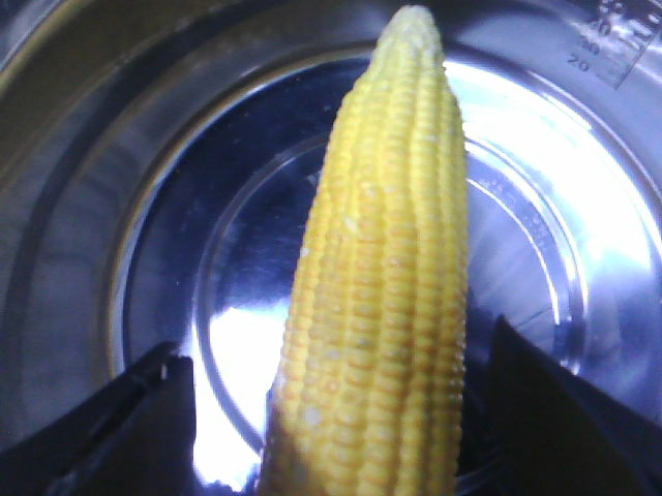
**Fingertips to the bright yellow corn near (364, 424): how far, in centimeters?**
2.0 cm

